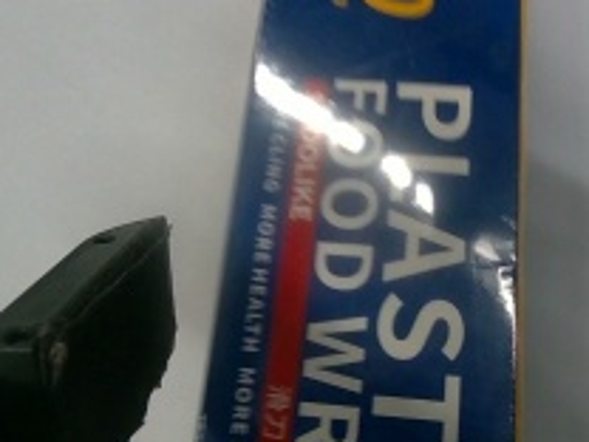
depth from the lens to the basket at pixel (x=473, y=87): Basket not visible.
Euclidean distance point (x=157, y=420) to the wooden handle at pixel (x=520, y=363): No wooden handle in this image.
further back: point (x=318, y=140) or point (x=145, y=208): Point (x=145, y=208).
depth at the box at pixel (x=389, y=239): 10.6 cm.
